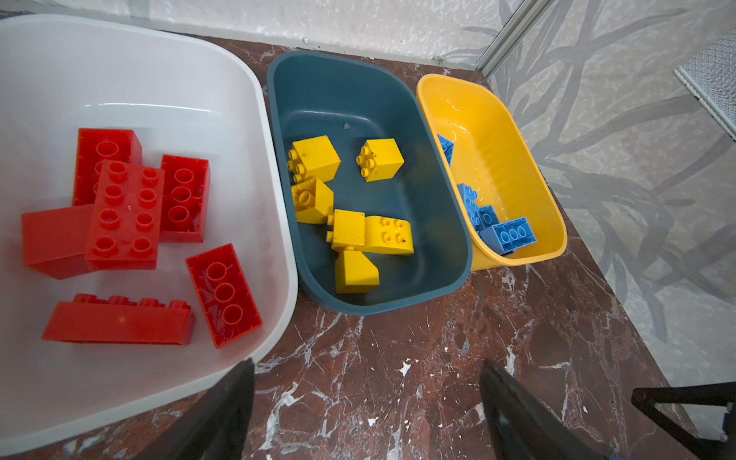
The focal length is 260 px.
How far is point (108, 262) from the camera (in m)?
0.152
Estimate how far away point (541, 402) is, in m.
0.284
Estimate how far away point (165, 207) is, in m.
0.197
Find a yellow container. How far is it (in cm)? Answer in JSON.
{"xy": [494, 165], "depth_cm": 39.0}
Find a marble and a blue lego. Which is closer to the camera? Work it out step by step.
Marble: pixel (366, 387), depth ≈ 22.2 cm
Blue lego: pixel (504, 237), depth ≈ 30.0 cm
Depths: 22.2 < 30.0
Answer: marble
